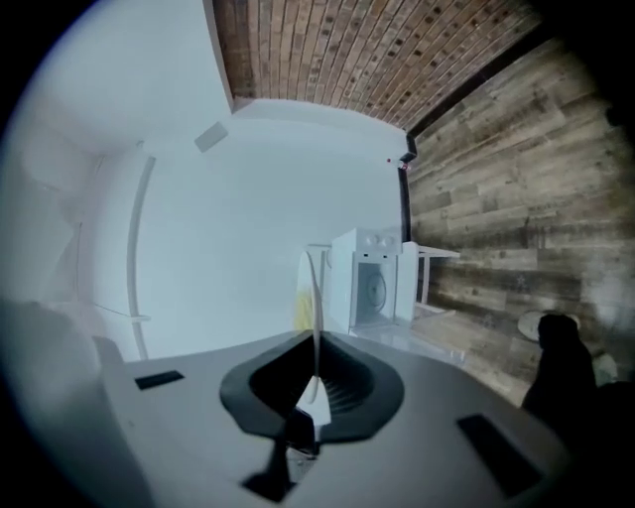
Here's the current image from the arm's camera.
depth to point (226, 159) ... 79.5 cm
est. distance point (239, 126) to point (226, 159) ... 23.7 cm
point (372, 218) ↔ point (231, 301) distance ... 103.9 cm
sensor-to-point (239, 126) distance ... 73.8 cm
deeper of point (452, 204) and point (339, 119) ... point (339, 119)
farthest of point (231, 301) and point (412, 319) ... point (231, 301)
point (372, 218) camera range ... 98.3 cm
